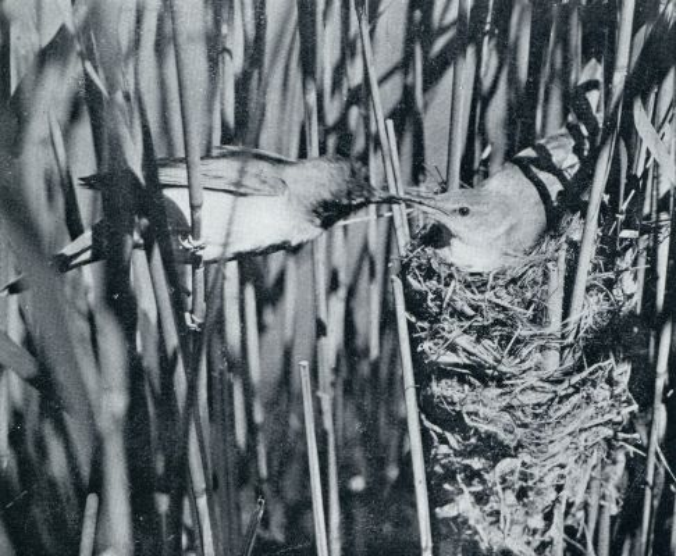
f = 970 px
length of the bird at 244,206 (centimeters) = 12.8
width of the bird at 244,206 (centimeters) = 3.7
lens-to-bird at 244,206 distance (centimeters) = 33.8
